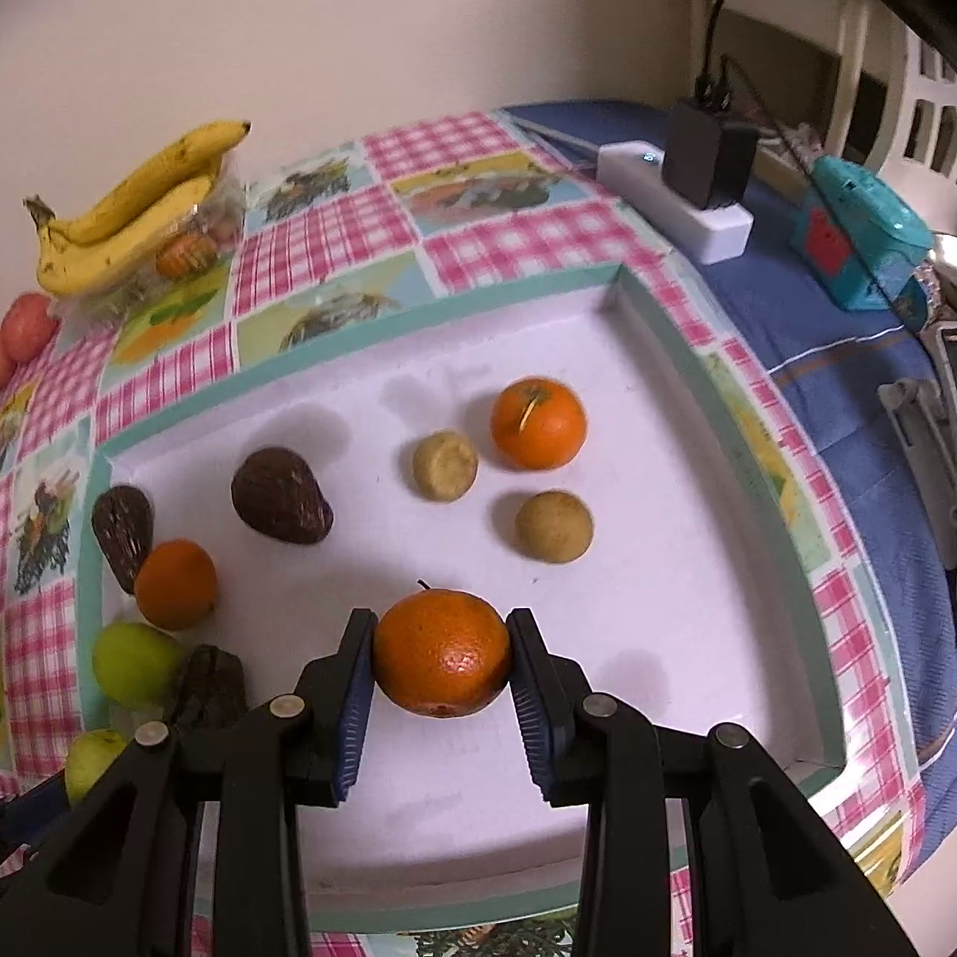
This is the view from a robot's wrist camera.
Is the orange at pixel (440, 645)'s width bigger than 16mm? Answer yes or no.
yes
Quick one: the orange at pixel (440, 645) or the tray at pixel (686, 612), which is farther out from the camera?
the tray
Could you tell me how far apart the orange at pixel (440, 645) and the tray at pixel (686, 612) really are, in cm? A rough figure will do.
10cm
